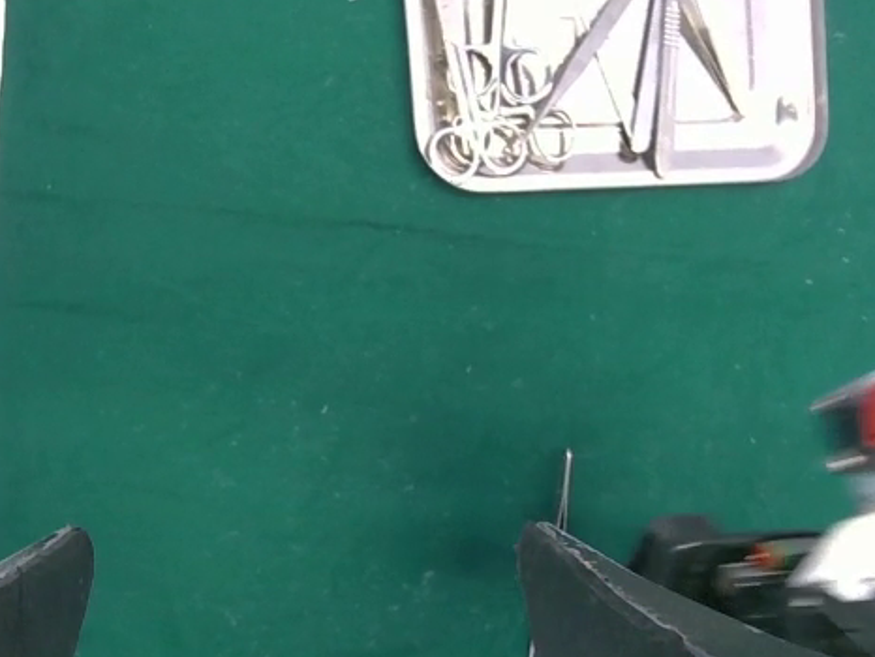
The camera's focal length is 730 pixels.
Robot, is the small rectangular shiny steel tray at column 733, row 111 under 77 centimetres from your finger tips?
yes
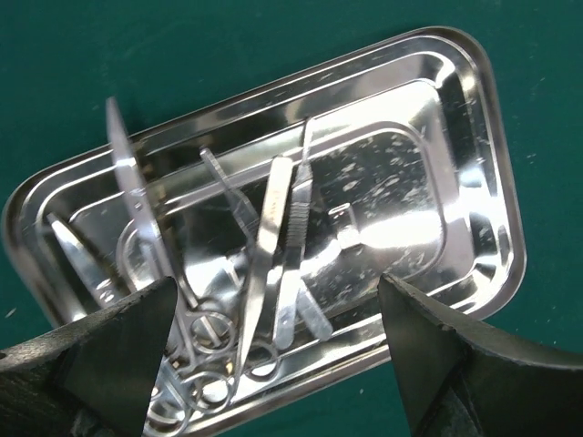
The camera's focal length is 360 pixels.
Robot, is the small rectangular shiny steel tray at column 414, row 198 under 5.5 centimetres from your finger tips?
no
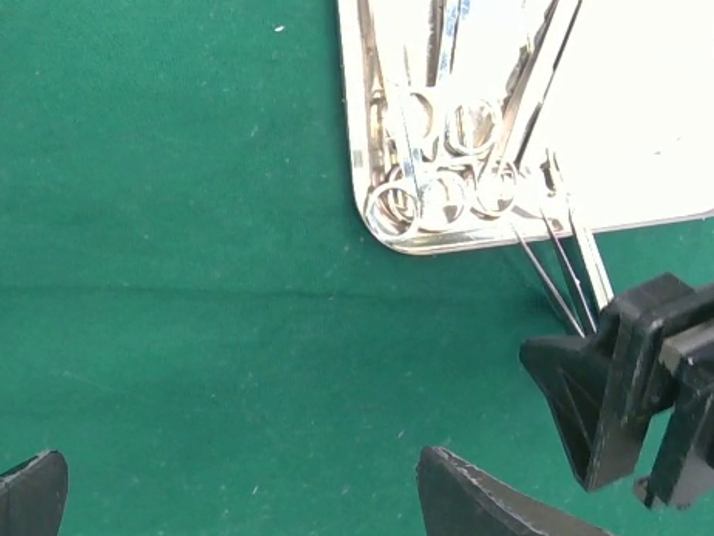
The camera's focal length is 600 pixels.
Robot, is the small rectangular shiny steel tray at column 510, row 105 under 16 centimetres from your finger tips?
no
